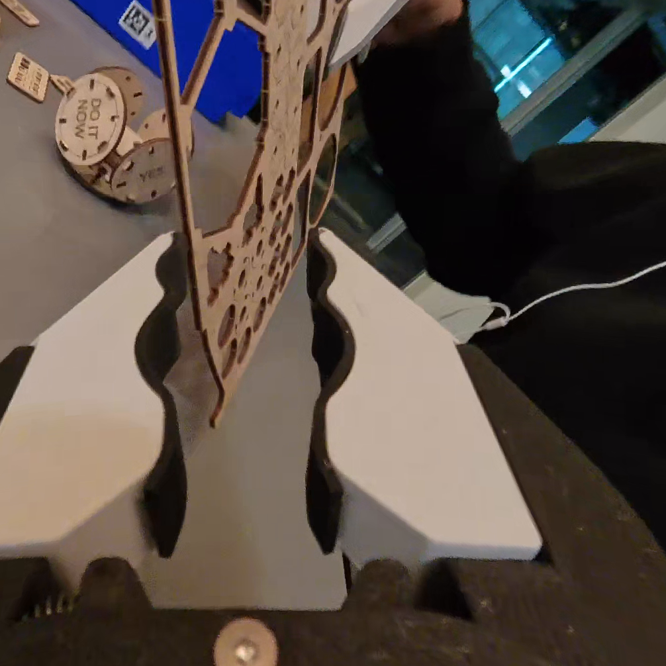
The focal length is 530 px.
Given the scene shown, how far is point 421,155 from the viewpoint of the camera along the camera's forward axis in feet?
1.410

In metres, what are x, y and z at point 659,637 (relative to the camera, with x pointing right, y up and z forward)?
(0.033, -0.031, 0.064)

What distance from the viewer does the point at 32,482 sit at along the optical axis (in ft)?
0.220

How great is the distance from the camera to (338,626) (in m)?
0.055

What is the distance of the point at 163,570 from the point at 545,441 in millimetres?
156

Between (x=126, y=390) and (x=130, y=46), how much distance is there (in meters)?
0.597

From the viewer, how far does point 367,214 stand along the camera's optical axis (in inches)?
186.73

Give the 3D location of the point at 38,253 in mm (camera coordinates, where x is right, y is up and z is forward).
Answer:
(-142, 39, 235)

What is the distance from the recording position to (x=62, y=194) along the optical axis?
282 millimetres

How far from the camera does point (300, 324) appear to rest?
0.432 m

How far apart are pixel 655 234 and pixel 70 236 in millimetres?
349

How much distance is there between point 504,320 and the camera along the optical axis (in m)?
0.380

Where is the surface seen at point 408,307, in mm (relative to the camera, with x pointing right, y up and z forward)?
(14, 6, 107)

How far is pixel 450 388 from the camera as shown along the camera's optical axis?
90mm

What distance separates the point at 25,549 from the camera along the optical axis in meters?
0.060
